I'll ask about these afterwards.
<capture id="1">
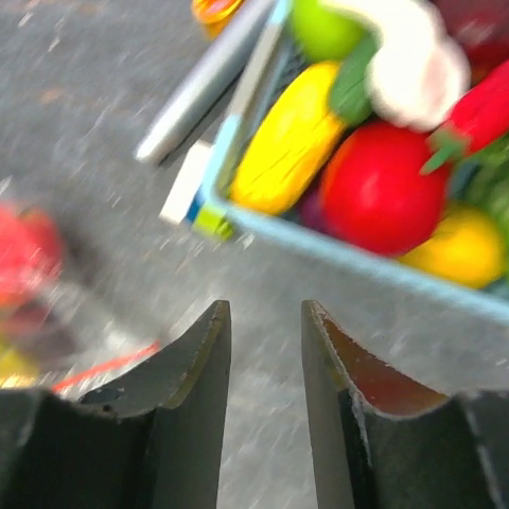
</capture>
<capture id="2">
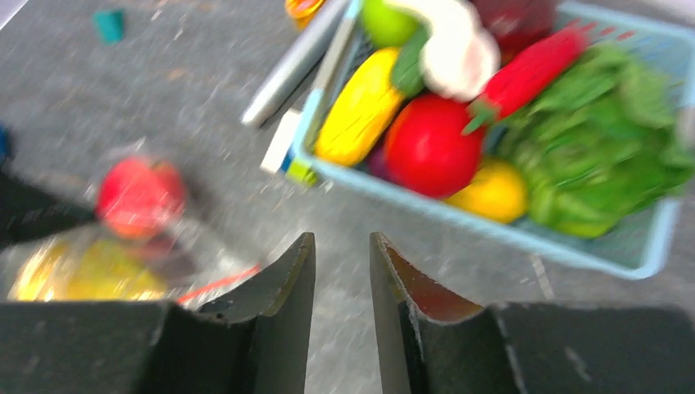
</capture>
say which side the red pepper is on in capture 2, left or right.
right
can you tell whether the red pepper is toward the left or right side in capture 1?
right
